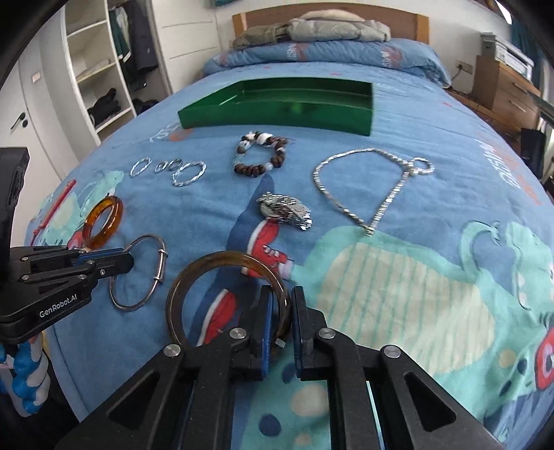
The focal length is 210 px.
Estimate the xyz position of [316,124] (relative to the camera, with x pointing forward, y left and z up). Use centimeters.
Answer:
(23.4, -4.2, 13.7)

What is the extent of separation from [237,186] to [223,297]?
0.321 ft

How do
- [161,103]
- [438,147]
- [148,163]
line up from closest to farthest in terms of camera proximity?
[438,147] → [148,163] → [161,103]

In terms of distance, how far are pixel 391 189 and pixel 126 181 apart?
32.4 centimetres

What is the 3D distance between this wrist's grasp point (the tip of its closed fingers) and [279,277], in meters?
0.016

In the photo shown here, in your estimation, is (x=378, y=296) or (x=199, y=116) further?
(x=199, y=116)

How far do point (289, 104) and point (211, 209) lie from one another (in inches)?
6.50

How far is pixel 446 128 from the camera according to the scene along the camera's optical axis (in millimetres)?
249

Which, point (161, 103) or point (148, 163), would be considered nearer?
point (148, 163)

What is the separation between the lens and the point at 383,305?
105 mm

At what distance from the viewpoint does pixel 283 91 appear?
37.9 centimetres

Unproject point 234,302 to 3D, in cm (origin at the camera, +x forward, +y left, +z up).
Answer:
(12.0, 2.8, -3.9)

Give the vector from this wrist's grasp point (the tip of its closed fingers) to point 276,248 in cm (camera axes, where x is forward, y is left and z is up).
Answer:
(0.8, 0.5, 2.9)

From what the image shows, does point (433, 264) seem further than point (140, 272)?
No

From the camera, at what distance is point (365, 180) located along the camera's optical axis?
0.548 ft

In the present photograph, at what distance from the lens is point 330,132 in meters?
0.228

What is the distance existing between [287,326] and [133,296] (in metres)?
0.117

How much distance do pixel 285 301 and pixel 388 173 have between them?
5.72 inches

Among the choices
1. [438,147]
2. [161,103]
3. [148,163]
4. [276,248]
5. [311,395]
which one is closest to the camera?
[311,395]

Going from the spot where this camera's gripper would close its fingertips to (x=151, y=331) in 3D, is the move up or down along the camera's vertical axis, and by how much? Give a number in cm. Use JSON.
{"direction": "down", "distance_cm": 2.5}

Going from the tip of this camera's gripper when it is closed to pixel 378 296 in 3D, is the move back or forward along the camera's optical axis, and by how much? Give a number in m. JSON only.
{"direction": "back", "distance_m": 0.020}

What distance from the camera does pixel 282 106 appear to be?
0.752 feet

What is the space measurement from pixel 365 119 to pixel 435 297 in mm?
200

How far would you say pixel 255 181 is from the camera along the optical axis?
0.179 meters

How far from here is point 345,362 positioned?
6.0cm

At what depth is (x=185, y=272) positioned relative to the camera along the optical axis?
0.121 m

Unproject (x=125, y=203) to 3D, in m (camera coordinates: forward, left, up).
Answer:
(0.204, 0.189, 0.040)
